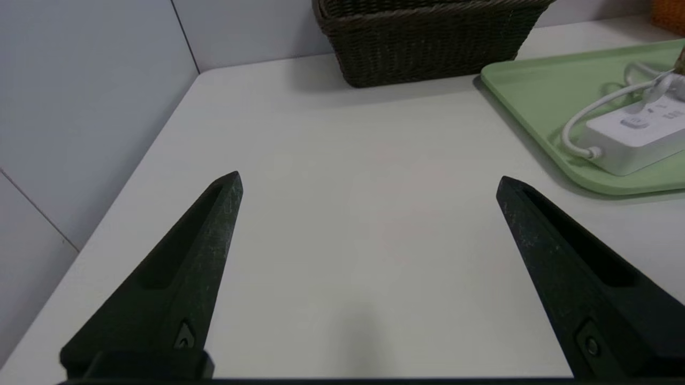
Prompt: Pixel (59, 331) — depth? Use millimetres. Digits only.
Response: 239

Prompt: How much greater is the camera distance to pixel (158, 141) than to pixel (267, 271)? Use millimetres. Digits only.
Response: 173

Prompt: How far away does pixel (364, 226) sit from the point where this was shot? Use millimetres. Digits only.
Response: 283

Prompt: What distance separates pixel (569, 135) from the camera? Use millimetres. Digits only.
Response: 339

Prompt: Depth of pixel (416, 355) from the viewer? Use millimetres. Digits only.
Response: 199

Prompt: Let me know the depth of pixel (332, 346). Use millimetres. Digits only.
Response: 210

